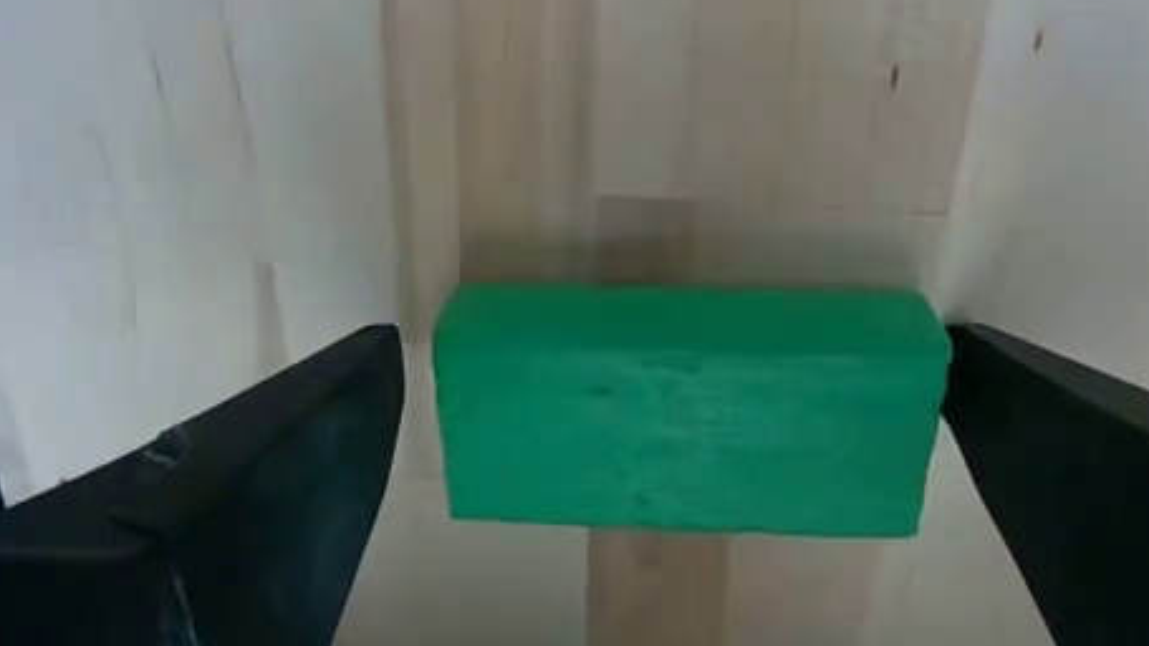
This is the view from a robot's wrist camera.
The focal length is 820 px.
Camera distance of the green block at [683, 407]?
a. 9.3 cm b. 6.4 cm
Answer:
a
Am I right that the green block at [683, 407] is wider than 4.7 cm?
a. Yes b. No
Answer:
b
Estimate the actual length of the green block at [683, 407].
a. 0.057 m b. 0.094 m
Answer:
a
